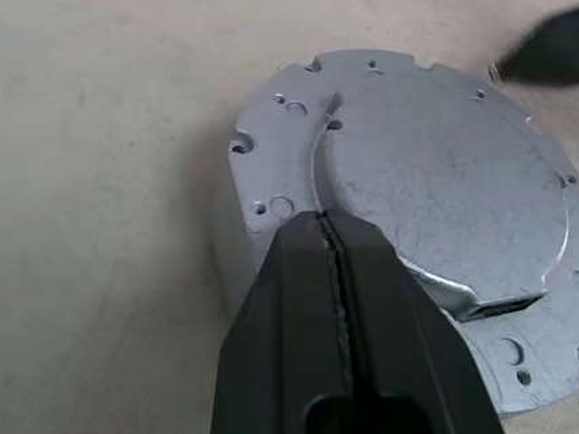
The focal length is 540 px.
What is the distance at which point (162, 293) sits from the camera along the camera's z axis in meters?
0.12

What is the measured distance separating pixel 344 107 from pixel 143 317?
0.217ft

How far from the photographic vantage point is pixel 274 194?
4.34 inches

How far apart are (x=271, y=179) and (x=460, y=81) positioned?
0.208 ft

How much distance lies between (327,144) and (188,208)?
43mm

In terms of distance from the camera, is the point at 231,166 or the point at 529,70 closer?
the point at 231,166

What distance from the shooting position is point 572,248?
0.12 m

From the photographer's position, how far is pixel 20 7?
0.16 meters

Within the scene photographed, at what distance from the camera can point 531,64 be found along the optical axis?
0.17m

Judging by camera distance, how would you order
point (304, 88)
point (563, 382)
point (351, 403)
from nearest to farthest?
1. point (351, 403)
2. point (563, 382)
3. point (304, 88)

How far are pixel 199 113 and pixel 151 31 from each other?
0.04 meters

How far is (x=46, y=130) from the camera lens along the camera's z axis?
0.14 m

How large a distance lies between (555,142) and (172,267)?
0.10 m

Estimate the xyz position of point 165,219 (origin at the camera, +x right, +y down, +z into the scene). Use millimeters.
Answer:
(-31, 1, 134)

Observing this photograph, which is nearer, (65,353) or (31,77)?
(65,353)

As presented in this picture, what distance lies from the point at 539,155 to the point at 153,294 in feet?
0.32

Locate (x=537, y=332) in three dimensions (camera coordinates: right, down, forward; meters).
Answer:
(0.049, 0.023, 0.109)

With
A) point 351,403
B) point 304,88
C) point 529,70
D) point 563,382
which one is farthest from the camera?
point 529,70

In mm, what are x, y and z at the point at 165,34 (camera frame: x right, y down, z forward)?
(-41, -60, 172)

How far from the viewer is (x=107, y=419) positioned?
0.346 ft

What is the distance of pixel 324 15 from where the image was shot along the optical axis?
0.681 feet

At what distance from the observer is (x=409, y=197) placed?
0.371ft

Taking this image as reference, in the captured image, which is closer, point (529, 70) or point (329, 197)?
point (329, 197)
